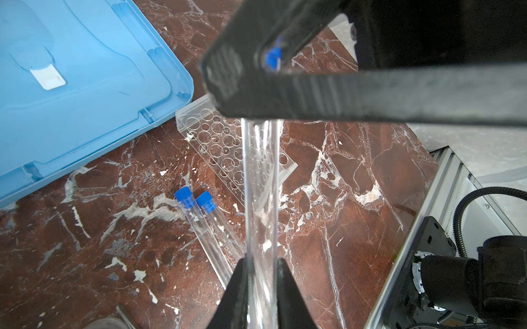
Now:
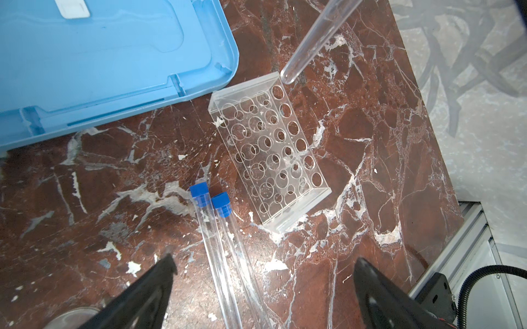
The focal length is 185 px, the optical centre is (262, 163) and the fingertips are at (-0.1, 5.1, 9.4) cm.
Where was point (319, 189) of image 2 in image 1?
[287, 167]
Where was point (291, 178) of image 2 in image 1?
[263, 166]
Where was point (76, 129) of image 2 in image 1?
[68, 170]
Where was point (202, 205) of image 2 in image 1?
[189, 206]
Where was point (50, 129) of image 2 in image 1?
[47, 176]
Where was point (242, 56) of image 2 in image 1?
[195, 80]
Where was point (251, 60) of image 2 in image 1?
[205, 82]
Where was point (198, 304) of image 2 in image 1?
[204, 294]
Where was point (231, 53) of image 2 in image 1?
[187, 81]
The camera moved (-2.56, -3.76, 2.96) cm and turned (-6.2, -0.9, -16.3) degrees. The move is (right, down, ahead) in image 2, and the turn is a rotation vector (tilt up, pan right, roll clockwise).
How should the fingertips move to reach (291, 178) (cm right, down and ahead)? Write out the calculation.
Match in image 1: (263, 166)
Lens distortion: small
Corrected for the turn = (263, 166) rotated by (6.2, 0.9, 16.3) degrees = (268, 147)
Shift in y = 147 - 178 = -31 px
Pixels from centre = 147 - 163 = -16 px
Depth = (focal length * move down - pixels from centre * move ahead) / shift = (185 * (-3.76) - (-16) * 2.96) / (-31) = (-695.6 - (-47.36)) / (-31) = -648.24 / (-31) = 20.9 cm
Right of the camera = (x - centre x) * depth / focal length = (291 - 262) * 20.9 / 185 = 3.3 cm
Down from the camera = (y - centre y) * depth / focal length = (178 - 163) * 20.9 / 185 = 1.7 cm
From the fingertips = (right, down, depth) - fingertips = (3.3, 1.7, 20.9) - (-0.1, 5.1, 9.4) = (3.4, -3.4, 11.5) cm
Between the fingers? no
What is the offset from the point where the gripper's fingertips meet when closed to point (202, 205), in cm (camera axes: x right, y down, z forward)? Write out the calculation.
Match in image 1: (189, 206)
Lens distortion: small
Corrected for the turn = (189, 206) rotated by (6.2, 0.9, 16.3) degrees = (187, 164)
Shift in y = 164 - 205 = -41 px
Pixels from centre = 164 - 163 = 1 px
Depth = (focal length * move down - pixels from centre * move ahead) / shift = (185 * (-3.76) - 1 * 2.96) / (-41) = (-695.6 - 2.96) / (-41) = -698.56 / (-41) = 17.0 cm
Right of the camera ≈ -5.5 cm
Down from the camera ≈ 3.6 cm
From the fingertips = (right, down, depth) - fingertips = (-5.5, 3.6, 17.0) - (-0.1, 5.1, 9.4) = (-5.4, -1.5, 7.6) cm
Between the fingers? no
